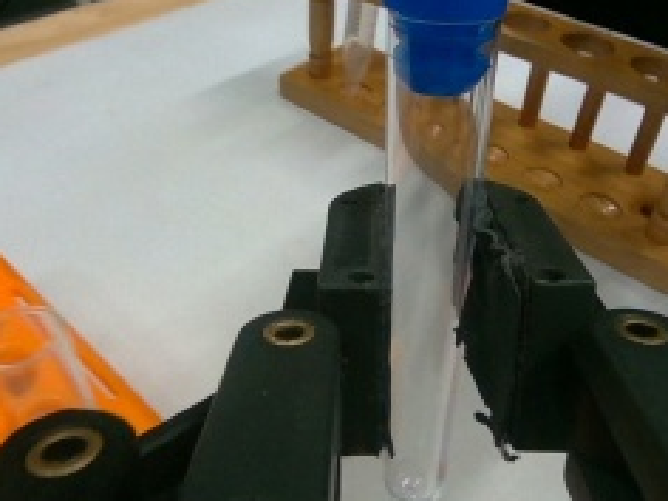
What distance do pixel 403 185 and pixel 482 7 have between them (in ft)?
0.075

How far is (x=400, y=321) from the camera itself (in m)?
0.084

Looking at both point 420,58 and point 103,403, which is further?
point 103,403

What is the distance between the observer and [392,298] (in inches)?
3.21

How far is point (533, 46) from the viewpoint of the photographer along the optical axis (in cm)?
24.3

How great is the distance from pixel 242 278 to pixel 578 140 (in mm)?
184

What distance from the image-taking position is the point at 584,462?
73 millimetres

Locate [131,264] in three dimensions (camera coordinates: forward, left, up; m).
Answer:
(0.266, 0.085, -0.006)

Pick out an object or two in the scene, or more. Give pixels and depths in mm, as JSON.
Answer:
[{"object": "wooden rack", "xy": [604, 159], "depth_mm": 305}, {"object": "blue cap", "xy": [448, 52], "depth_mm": 62}]

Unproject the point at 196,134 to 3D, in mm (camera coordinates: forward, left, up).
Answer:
(339, 75, 64)

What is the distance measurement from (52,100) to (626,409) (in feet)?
1.212

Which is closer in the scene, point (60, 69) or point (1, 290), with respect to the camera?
point (1, 290)

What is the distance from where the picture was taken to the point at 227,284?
0.259 m

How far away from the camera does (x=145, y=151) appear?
0.326m

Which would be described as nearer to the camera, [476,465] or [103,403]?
[103,403]

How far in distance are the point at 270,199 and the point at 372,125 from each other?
72mm

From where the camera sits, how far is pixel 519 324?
0.075 m

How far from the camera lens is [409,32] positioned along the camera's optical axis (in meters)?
0.062
